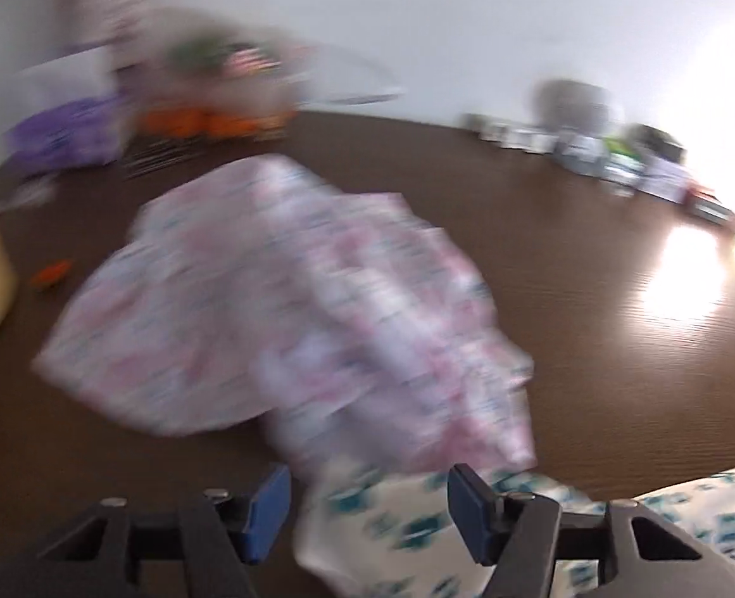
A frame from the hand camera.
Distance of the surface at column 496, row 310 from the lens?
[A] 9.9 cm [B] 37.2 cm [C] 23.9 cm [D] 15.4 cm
B

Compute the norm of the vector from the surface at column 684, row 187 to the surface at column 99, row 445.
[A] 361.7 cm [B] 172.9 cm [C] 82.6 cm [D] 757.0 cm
C

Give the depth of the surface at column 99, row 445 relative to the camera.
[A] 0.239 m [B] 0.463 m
A

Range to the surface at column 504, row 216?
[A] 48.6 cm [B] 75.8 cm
A

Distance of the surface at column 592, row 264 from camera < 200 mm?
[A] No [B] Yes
A

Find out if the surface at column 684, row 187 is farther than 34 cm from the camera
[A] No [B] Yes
B

